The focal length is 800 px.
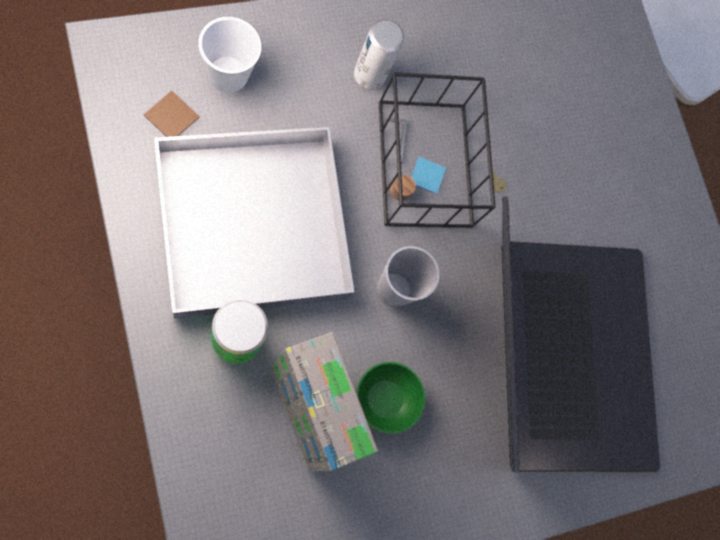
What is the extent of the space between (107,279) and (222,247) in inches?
32.30

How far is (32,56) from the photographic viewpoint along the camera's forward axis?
6.603 ft

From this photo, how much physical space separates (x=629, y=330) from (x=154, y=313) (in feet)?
2.437

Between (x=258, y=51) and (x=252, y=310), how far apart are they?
393 millimetres

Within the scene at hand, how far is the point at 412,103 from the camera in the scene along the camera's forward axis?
4.325 ft

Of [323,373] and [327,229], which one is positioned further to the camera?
[327,229]

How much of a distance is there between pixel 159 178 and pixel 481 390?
575 millimetres

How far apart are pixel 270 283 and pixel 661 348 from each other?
642mm

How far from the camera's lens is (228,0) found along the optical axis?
2.153 m

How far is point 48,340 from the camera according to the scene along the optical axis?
1.862 m

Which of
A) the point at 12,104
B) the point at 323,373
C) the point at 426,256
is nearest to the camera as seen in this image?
the point at 323,373

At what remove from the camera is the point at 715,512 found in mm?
2081

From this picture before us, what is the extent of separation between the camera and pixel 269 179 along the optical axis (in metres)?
1.244

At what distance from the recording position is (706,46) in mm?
1853

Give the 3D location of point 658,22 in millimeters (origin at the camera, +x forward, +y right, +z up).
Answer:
(1842, 683, 566)

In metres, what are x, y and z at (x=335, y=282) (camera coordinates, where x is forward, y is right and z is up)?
(1.226, -0.038, -0.019)

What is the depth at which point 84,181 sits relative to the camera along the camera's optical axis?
196.4 centimetres

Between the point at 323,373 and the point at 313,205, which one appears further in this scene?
the point at 313,205

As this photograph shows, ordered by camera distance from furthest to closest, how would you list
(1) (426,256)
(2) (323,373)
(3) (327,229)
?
(3) (327,229) > (1) (426,256) > (2) (323,373)

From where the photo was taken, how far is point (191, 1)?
6.993 ft

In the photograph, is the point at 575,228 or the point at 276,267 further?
the point at 575,228

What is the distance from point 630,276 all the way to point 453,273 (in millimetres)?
299

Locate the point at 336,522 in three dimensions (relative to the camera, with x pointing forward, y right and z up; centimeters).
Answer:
(114.6, -3.4, -36.0)
